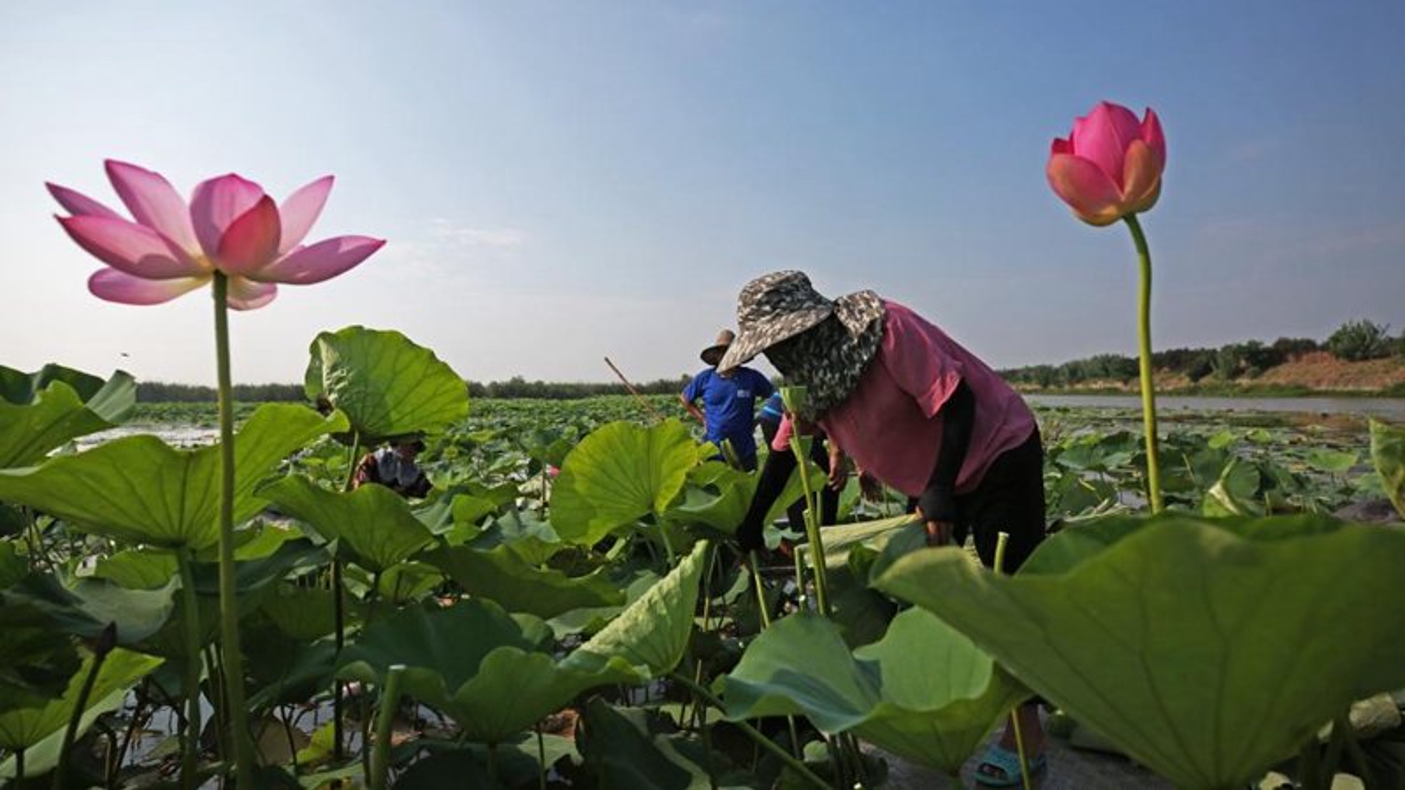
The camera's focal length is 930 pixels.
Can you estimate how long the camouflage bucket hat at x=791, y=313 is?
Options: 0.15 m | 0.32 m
0.32 m
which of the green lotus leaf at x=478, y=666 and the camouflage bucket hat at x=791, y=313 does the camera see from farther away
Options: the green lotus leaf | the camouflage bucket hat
the camouflage bucket hat
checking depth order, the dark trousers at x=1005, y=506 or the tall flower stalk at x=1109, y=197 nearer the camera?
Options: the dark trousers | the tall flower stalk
the tall flower stalk
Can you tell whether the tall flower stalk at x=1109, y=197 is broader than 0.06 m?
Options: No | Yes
Yes
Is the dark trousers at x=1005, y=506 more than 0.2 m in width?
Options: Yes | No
Yes
